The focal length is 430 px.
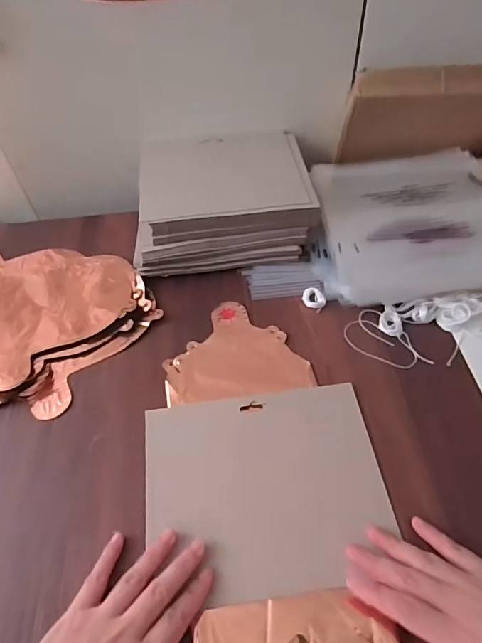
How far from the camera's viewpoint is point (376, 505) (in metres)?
0.356

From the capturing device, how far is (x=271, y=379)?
0.435 m

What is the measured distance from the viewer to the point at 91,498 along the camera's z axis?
37.2 centimetres

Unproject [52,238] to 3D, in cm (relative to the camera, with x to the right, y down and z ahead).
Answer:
(-26.2, -11.5, 60.3)

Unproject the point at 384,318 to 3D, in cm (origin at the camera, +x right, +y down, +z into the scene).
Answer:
(15.6, -0.3, 46.8)

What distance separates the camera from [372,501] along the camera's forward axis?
35.8cm

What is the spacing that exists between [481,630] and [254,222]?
1.361 feet

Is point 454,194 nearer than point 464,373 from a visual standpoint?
No

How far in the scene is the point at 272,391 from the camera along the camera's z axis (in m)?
0.424

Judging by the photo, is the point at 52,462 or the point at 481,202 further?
the point at 481,202

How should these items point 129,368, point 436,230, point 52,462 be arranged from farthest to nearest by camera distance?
1. point 436,230
2. point 129,368
3. point 52,462

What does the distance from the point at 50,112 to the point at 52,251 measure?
0.178 m

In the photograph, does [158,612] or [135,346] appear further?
[135,346]

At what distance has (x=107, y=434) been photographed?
0.406 metres

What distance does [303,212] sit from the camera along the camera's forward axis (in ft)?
1.645

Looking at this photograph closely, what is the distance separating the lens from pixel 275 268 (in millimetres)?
521

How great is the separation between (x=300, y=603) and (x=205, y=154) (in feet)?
1.674

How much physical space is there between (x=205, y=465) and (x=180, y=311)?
183 mm

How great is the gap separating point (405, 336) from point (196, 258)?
25.2 cm

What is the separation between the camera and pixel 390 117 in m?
0.535

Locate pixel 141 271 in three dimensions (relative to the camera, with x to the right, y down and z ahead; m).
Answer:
(-0.119, -0.060, 0.519)

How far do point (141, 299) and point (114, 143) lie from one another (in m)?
0.238

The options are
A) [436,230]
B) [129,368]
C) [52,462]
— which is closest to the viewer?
[52,462]
